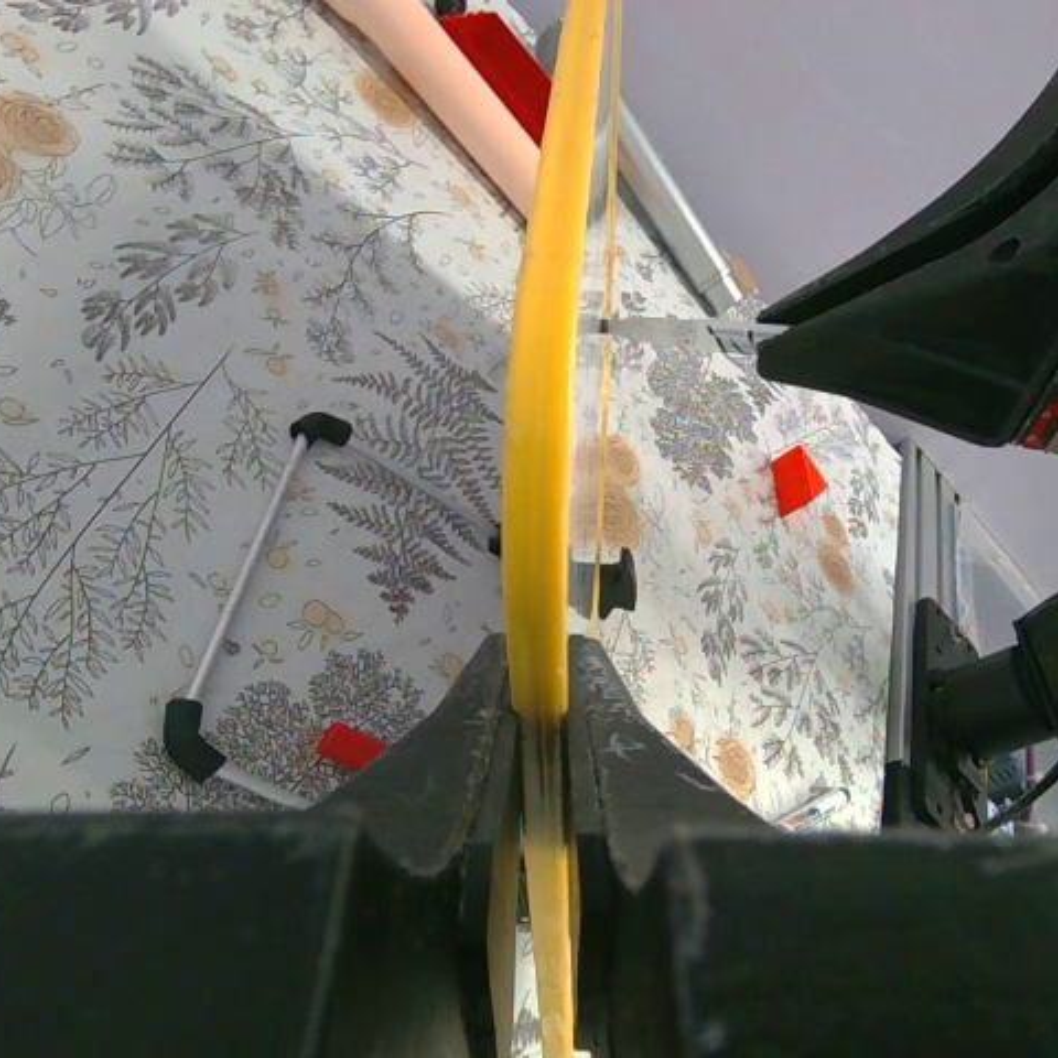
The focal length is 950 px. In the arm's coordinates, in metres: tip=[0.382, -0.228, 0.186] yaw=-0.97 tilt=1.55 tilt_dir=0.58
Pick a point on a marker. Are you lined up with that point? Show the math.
Marker: at (834, 799)
Spot straight below the gripper: (135, 918)
Offset right in the picture ≈ 0.346 m
Offset up in the picture ≈ 0.130 m
Picture right, in the arm's axes = (cos(yaw), sin(yaw)) = (cos(-0.97), sin(-0.97)) = (0.565, -0.825)
Picture up, in the arm's axes = (-sin(yaw), cos(yaw)) = (0.825, 0.565)
Move = offset right * picture right + offset up * picture up = 0.346 * (0.565, -0.825) + 0.130 * (0.825, 0.565) = (0.303, -0.212) m
Target = tip + move = (0.382, -0.228) + (0.303, -0.212) = (0.685, -0.440) m
Length of the move = sqrt(0.303^2 + (-0.212)^2) = 0.370 m
Lined up (within 0.02 m)? 0.370 >= 0.02, so no
